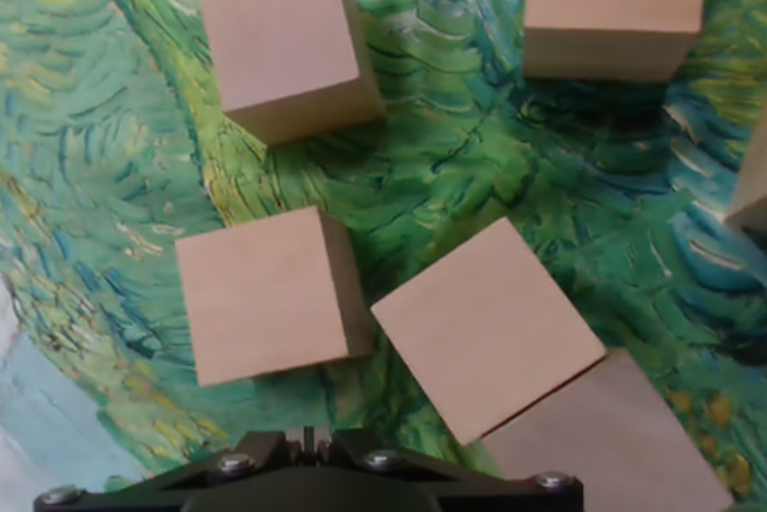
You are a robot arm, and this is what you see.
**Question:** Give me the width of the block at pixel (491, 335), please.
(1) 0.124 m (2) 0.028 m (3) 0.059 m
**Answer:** 3

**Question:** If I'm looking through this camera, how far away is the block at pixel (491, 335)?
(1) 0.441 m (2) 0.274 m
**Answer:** 2

